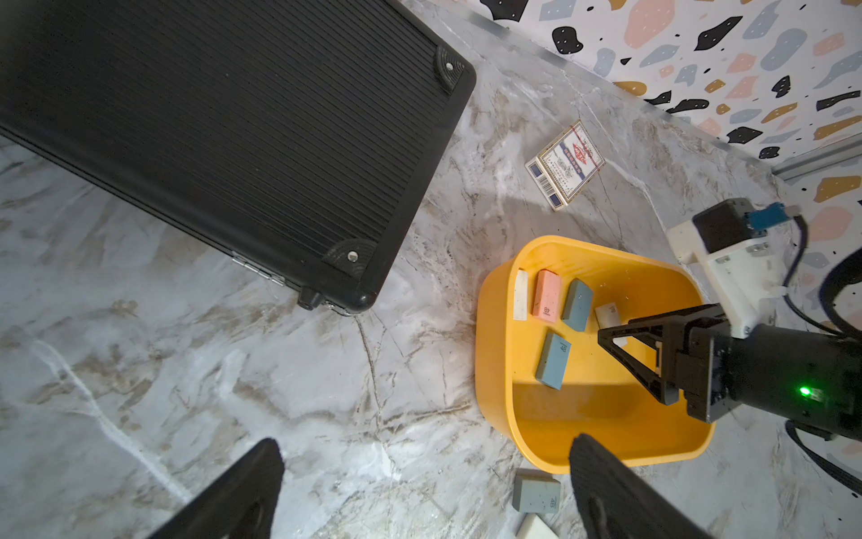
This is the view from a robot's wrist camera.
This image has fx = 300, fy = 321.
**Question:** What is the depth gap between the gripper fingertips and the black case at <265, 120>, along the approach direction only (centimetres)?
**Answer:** About 13.4cm

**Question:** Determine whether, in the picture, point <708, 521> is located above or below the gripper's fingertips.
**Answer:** Below

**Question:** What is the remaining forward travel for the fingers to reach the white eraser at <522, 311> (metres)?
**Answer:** About 0.178m

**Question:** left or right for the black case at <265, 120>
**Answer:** Left

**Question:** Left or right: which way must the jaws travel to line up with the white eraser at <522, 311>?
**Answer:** Right

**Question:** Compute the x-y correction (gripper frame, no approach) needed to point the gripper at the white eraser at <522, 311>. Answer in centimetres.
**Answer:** Right 9.0cm, down 6.5cm

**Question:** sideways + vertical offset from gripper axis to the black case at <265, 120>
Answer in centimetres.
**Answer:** Left 9.4cm, up 8.5cm

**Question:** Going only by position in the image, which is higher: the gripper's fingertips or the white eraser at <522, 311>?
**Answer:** The white eraser at <522, 311>

